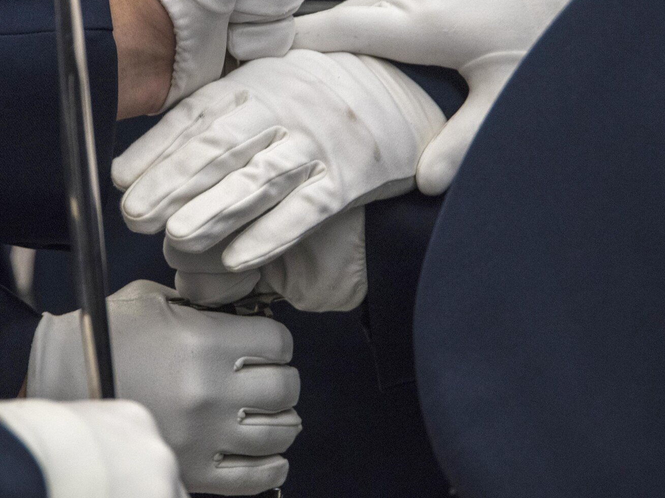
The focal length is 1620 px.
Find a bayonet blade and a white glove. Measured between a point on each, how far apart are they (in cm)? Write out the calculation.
Bayonet blade: pixel (81, 161), depth ≈ 79.9 cm
White glove: pixel (277, 154), depth ≈ 98.4 cm
Offset across the image ≈ 9.9 cm
Depth offset = 98.4 − 79.9 = 18.5 cm
Total distance = √(offset across the image² + depth offset²) = √(9.9² + 18.5²) = 21.0 cm
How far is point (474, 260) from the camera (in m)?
0.877
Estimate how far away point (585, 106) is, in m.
0.880
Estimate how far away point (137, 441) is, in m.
0.760
